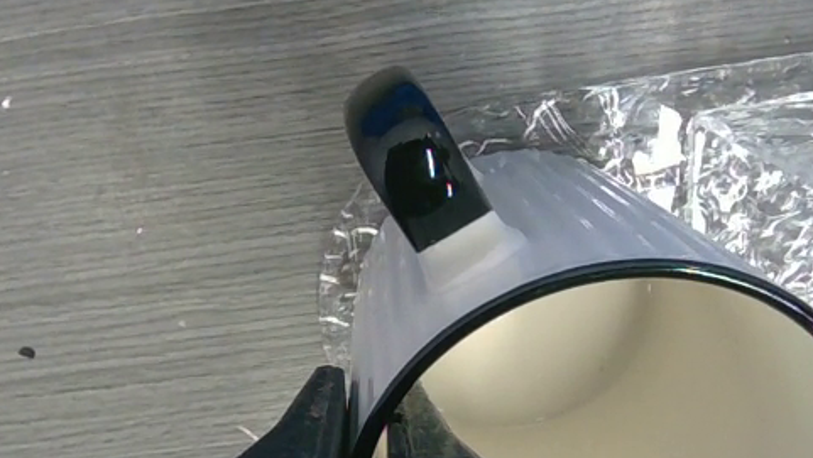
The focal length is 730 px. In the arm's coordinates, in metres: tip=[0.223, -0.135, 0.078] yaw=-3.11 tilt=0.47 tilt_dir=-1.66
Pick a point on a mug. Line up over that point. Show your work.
Mug: at (626, 369)
Spot straight below the gripper: (352, 275)
Gap right in the picture: about 0.073 m
Gap up in the picture: about -0.020 m
Picture right, in the arm's axes = (cos(yaw), sin(yaw)) = (cos(-3.11), sin(-3.11)) = (-1.000, -0.032)
Picture up, in the arm's axes = (-sin(yaw), cos(yaw)) = (0.032, -1.000)
Move = gap right * picture right + gap up * picture up = 0.073 * (-1.000, -0.032) + (-0.020) * (0.032, -1.000) = (-0.074, 0.018) m
New position = tip + move = (0.223, -0.135) + (-0.074, 0.018) = (0.149, -0.117) m
Length of the move = sqrt((-0.074)^2 + 0.018^2) = 0.076 m
Lined up before the move (within 0.02 m)? 0.076 >= 0.02, so no
